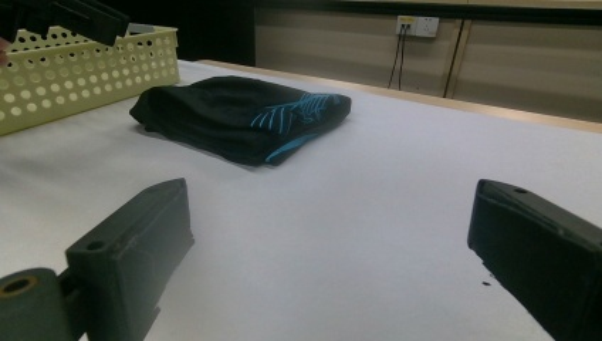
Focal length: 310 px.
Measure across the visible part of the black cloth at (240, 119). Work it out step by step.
True span ≈ 20.9 cm
Edges: (138, 101), (320, 134)
Span in pixels = √((320 − 138)² + (134 − 101)²) = 185 px
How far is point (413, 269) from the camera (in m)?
0.18
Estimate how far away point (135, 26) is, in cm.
51.4
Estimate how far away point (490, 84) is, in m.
1.32
